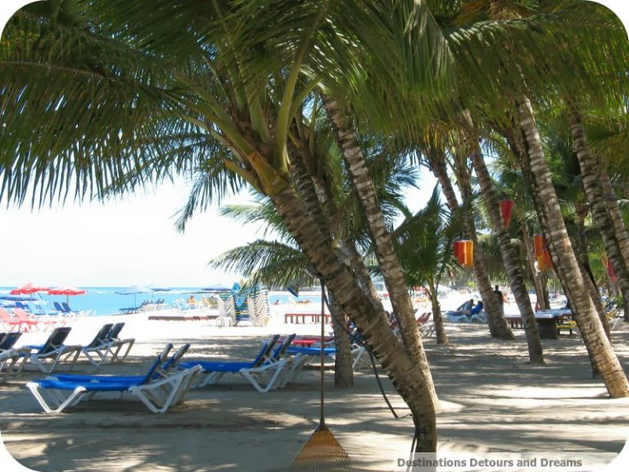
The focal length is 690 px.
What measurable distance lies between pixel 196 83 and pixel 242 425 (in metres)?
3.39

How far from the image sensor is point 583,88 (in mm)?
5082

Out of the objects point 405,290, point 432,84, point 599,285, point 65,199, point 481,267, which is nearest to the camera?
point 432,84

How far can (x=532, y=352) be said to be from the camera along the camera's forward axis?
12.8 metres

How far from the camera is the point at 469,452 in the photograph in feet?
16.1

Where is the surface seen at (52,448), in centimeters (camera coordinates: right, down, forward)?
(-211, 172, 560)

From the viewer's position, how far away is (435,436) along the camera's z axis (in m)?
4.51

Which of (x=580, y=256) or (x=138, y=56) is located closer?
(x=138, y=56)

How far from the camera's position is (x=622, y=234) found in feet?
36.5

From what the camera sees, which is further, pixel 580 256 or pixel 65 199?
pixel 580 256

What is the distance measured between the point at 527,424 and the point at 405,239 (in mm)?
9101

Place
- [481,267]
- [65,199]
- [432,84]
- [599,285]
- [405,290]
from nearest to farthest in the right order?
1. [432,84]
2. [65,199]
3. [405,290]
4. [481,267]
5. [599,285]

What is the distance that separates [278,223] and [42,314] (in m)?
19.1

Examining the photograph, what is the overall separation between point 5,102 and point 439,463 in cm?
339

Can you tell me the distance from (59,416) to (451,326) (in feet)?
74.5

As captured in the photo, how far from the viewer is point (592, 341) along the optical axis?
783 centimetres

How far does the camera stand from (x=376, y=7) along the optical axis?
3846 mm

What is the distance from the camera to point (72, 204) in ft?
14.9

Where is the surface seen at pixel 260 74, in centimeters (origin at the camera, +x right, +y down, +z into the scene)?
(-31, -95, 405)

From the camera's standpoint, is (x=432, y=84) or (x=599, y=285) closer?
(x=432, y=84)

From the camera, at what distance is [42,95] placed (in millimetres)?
3980

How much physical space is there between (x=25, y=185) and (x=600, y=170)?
13.9m

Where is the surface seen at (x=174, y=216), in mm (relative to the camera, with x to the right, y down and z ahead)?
(-3651, -500, 18016)
